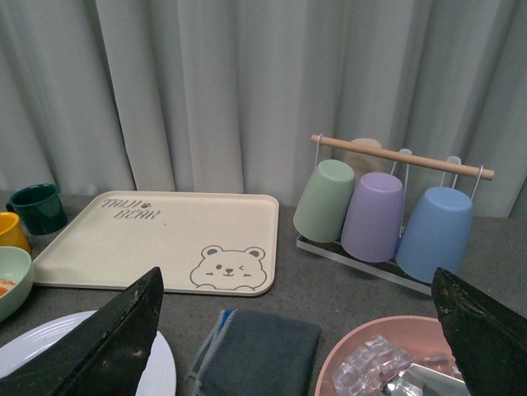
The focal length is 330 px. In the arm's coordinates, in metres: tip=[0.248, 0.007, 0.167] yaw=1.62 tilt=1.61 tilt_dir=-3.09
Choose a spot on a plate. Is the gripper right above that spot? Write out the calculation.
Plate: pixel (158, 379)
Spot straight below the gripper: below the image
Gap right in the image: about -0.129 m
Gap up in the image: about 0.142 m
Image right, in the arm's axes = (cos(yaw), sin(yaw)) = (cos(1.62), sin(1.62)) = (-0.049, 0.999)
Image up, in the arm's axes = (-sin(yaw), cos(yaw)) = (-0.999, -0.049)
Move = gap right * image right + gap up * image up = -0.129 * (-0.049, 0.999) + 0.142 * (-0.999, -0.049) = (-0.136, -0.136) m
Target = tip + move = (0.248, 0.007) + (-0.136, -0.136) = (0.112, -0.129) m
Length of the move = sqrt((-0.136)^2 + (-0.136)^2) = 0.192 m
Lined up (within 0.02 m)? 0.192 >= 0.02, so no
